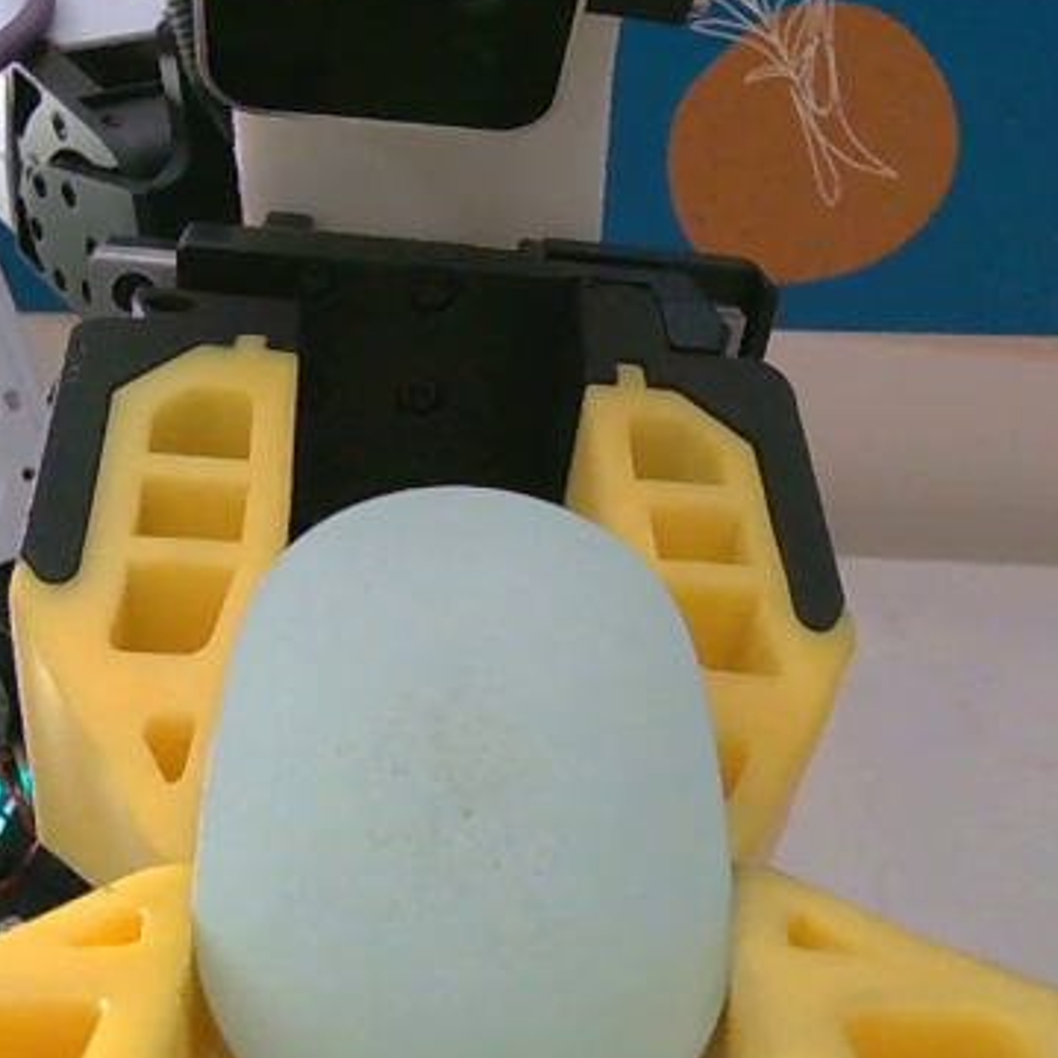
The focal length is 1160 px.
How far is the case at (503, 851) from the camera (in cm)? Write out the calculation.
Physical span ≈ 3.9 cm
Opposite edges: (193, 871), (730, 837)
Span in the image = √((730 - 193)² + (871 - 837)²) = 538 px
Depth = focal length × physical span / span in the image = 1160 × 3.9 / 538 = 8.4 cm
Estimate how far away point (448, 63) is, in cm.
13.0
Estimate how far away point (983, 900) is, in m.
0.497
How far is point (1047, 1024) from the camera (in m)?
0.067
